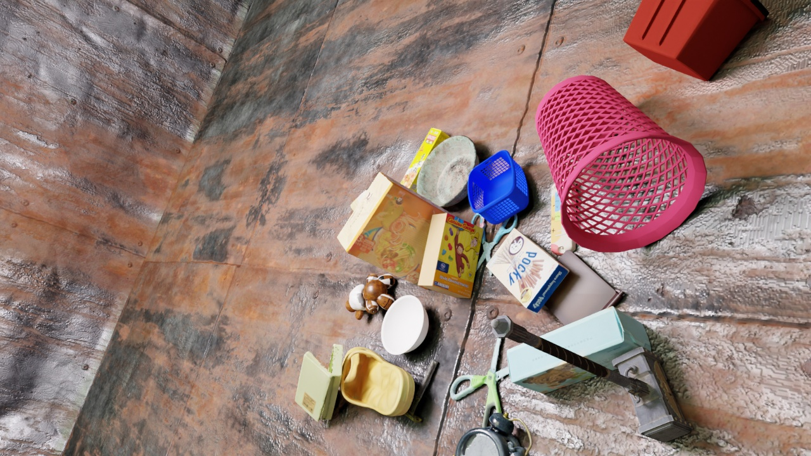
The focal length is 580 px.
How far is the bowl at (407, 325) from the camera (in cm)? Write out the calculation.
Edges: (404, 295), (404, 353)
Actual size across the line of sight: about 10.6 cm
Apparent size = 353 - 295 = 58 px
Depth = focal length * actual size / apparent size = 580 * 10.6 / 58 = 106.0 cm
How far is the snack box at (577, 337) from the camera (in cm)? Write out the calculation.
Edges: (510, 379), (642, 324)
Actual size across the line of sight: about 18.9 cm
Apparent size = sqrt((642 - 510)^2 + (379 - 324)^2) = 143 px
Depth = focal length * actual size / apparent size = 580 * 18.9 / 143 = 76.7 cm
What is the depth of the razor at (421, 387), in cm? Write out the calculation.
Edges: (432, 360), (413, 422)
Actual size across the line of sight: about 11.0 cm
Apparent size = sqrt((432 - 413)^2 + (422 - 360)^2) = 65 px
Depth = focal length * actual size / apparent size = 580 * 11.0 / 65 = 98.2 cm
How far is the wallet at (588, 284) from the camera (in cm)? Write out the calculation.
Edges: (558, 256), (616, 303)
Actual size across the line of sight: about 10.9 cm
Apparent size = sqrt((616 - 558)^2 + (303 - 256)^2) = 75 px
Depth = focal length * actual size / apparent size = 580 * 10.9 / 75 = 84.3 cm
